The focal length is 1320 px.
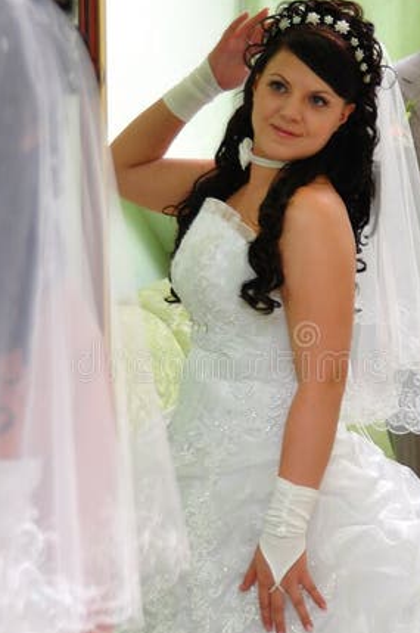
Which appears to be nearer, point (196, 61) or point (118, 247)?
point (118, 247)

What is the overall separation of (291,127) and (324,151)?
0.06 metres

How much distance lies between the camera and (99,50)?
2023 mm

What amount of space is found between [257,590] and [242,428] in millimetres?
255

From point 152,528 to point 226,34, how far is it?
0.80 meters

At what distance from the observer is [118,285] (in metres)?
1.58

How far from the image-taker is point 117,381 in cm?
155

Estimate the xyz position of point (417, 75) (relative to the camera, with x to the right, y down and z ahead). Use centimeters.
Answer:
(30, -35, 192)

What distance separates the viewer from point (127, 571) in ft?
4.58

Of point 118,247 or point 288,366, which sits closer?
point 118,247

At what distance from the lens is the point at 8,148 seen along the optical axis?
1.32m

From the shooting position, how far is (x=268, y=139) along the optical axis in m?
1.98

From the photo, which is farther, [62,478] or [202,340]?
[202,340]

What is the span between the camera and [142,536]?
1.52 m

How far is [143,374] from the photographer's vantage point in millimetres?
1860

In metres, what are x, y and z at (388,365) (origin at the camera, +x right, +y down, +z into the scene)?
(0.26, 0.07, 1.96)

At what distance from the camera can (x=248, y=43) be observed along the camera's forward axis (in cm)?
196

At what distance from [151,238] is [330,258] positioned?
28 cm

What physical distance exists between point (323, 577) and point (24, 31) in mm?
1018

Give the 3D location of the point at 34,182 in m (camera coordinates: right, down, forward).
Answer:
(-0.18, -0.13, 1.33)

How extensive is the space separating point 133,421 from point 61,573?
1.28 feet
